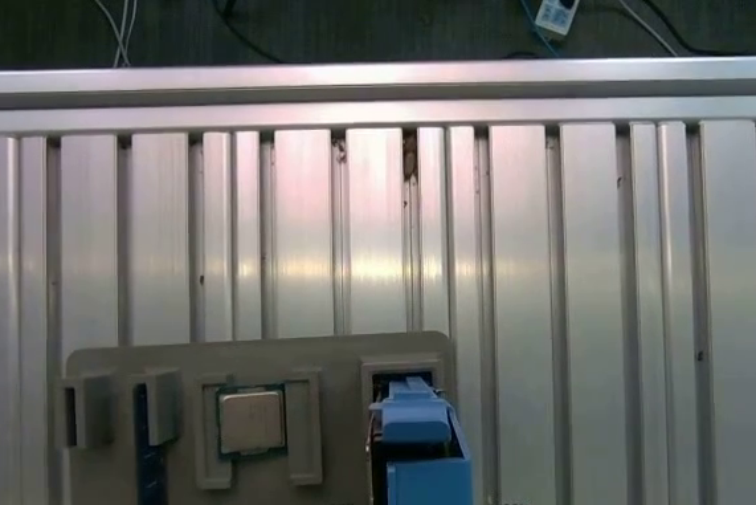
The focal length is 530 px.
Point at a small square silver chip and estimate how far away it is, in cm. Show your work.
Location: (250, 414)
Edge pixels: (252, 390), (252, 453)
Size in the image = 453 - 390 = 63 px
Actual size ~ 3.3 cm
Distance from the camera = focal length * actual size / size in the image = 530 * 3.3 / 63 = 27.8 cm
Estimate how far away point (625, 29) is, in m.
1.161
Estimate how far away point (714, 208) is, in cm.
29.3
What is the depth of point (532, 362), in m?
0.290
